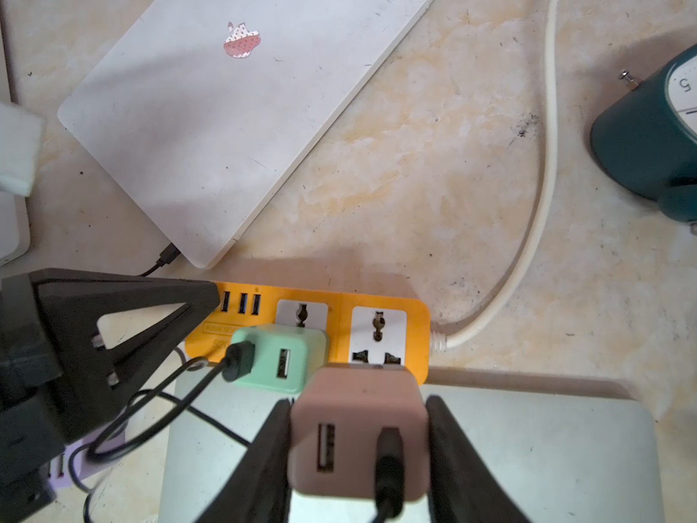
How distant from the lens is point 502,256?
20.5 cm

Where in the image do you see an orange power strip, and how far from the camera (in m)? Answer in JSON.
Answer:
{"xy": [333, 301], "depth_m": 0.188}

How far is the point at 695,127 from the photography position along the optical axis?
5.81 inches

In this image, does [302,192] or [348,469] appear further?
[302,192]

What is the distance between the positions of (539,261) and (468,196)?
2.54 inches

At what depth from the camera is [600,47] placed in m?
0.22

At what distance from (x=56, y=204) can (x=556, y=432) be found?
0.42m

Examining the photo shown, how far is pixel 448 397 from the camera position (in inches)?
7.24

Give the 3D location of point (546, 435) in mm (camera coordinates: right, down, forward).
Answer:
(118, 96, 172)

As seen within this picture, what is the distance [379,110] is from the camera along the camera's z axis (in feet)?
0.78

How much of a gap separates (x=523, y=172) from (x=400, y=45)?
14.2 cm

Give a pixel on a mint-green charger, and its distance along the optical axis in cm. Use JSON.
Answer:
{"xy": [274, 360], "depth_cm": 14.1}

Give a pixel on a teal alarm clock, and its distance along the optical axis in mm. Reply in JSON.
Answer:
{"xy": [681, 135], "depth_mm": 150}

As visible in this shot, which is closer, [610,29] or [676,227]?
[676,227]

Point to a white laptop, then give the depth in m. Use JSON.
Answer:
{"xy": [215, 122], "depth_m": 0.243}

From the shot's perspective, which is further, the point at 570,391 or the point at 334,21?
the point at 334,21

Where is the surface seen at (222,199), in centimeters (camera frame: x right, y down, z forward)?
(-9.8, -4.5, 23.0)

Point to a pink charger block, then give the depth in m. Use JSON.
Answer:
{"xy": [358, 435], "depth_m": 0.082}

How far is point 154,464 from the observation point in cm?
21.9

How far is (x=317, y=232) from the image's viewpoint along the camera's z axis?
0.752ft

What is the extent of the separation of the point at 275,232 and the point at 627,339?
253 millimetres

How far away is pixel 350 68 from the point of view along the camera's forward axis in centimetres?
23.2
